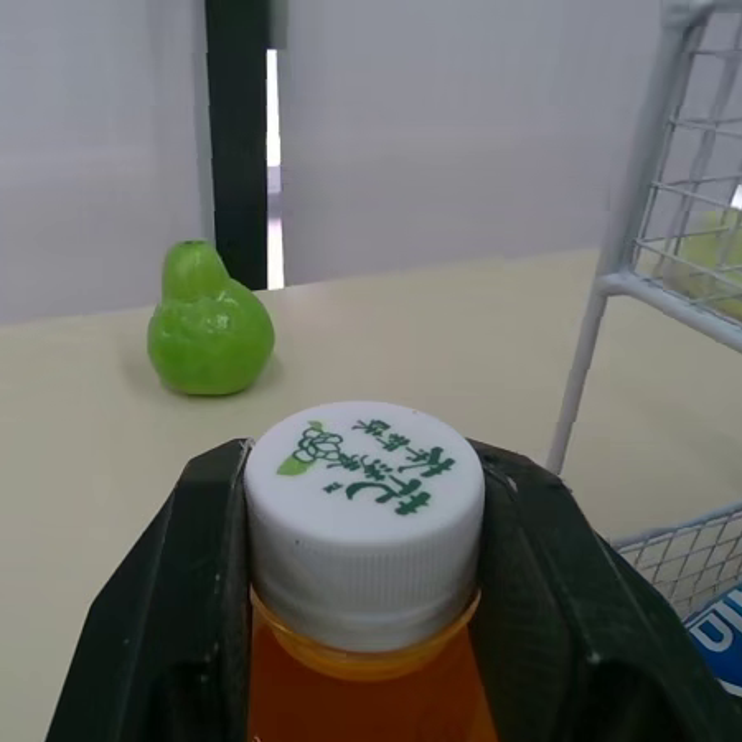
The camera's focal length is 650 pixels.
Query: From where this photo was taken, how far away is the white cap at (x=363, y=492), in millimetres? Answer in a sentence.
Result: The depth of the white cap at (x=363, y=492) is 77 mm.
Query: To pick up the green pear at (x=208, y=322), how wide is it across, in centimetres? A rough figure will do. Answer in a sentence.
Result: From the image, the width of the green pear at (x=208, y=322) is estimated at 7 cm.
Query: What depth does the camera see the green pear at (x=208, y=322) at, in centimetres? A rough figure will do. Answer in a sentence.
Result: The distance from the camera to the green pear at (x=208, y=322) is 36 cm.
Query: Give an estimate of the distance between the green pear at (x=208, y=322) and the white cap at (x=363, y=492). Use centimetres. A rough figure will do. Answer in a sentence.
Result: Taking depth into account, the green pear at (x=208, y=322) and the white cap at (x=363, y=492) are 30 cm apart.
